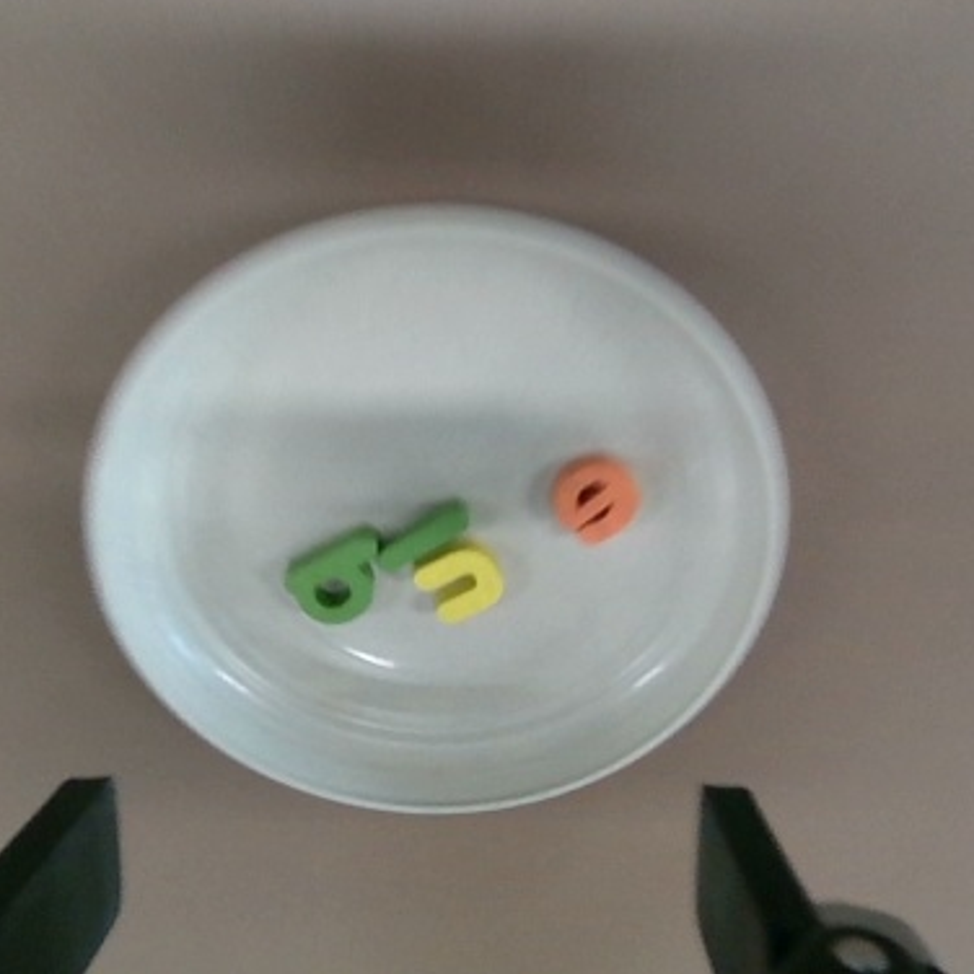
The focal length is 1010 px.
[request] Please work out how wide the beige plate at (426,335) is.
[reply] 19.9 cm
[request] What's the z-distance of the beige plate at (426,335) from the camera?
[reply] 28.2 cm
